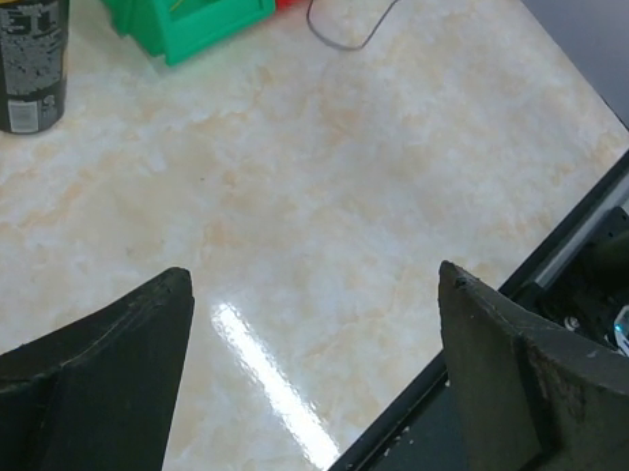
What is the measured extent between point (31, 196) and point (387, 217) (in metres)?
0.274

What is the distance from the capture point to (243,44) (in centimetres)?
46.5

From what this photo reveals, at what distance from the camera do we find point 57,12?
0.889ft

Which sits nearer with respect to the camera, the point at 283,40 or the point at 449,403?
the point at 449,403

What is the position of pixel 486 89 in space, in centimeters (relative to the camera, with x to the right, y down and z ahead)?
(19.3, -16.4, 58.8)

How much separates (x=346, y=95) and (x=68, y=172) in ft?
0.837

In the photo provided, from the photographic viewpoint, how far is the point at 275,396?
36.5 cm

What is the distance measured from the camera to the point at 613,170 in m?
0.637

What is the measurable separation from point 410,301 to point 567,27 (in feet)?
1.741

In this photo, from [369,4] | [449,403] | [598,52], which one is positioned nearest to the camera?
[449,403]

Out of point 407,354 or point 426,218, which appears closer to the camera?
point 407,354

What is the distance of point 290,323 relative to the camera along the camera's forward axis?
0.388 metres

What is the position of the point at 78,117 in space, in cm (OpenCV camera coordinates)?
(-17.0, -8.5, 37.6)

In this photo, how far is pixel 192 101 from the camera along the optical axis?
0.421m

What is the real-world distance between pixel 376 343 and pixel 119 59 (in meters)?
0.298

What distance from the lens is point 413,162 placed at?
0.498 m

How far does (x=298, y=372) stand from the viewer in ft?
1.239

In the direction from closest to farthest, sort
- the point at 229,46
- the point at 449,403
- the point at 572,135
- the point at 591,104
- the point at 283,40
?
the point at 449,403 < the point at 229,46 < the point at 283,40 < the point at 572,135 < the point at 591,104

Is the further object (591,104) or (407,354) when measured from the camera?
(591,104)

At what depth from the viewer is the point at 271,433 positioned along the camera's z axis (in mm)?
355

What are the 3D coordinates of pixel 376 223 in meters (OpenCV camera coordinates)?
(0.052, -0.010, 0.453)

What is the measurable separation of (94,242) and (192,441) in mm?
142

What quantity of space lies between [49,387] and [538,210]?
54.8cm
